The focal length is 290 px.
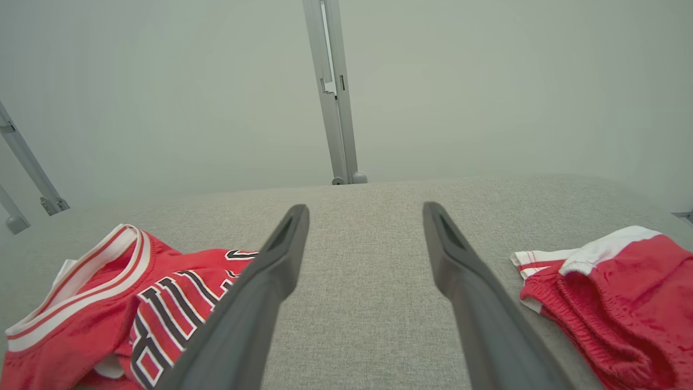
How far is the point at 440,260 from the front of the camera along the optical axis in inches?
3.43

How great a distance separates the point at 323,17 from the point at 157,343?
0.664 meters

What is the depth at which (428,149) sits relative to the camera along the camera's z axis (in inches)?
29.79

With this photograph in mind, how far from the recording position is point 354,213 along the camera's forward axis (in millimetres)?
406

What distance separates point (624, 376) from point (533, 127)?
2.156 ft

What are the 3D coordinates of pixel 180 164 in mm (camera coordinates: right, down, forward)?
(-495, -89, 865)

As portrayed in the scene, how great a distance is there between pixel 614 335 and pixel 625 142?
0.737 m

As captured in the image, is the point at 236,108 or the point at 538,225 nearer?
the point at 538,225

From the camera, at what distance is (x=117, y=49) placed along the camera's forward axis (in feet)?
2.348

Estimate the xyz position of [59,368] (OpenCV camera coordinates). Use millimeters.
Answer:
(-215, 130, 211)

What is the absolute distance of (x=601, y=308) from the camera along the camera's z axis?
20.7cm

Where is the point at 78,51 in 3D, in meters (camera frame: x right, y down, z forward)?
(-0.699, -0.375, 0.729)

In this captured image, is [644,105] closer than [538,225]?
No

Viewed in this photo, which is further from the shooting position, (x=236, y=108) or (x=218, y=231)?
(x=236, y=108)

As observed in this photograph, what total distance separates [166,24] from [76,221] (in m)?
0.483

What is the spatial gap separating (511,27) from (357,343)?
0.690 meters

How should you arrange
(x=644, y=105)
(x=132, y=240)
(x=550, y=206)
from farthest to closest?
1. (x=644, y=105)
2. (x=550, y=206)
3. (x=132, y=240)

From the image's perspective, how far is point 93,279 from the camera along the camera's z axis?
29.1cm

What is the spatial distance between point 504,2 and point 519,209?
47.8cm

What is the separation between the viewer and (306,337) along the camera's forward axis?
25.0cm

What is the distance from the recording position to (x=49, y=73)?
0.768 metres

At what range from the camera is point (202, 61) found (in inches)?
27.82

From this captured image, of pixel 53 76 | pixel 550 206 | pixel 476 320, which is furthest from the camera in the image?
pixel 53 76
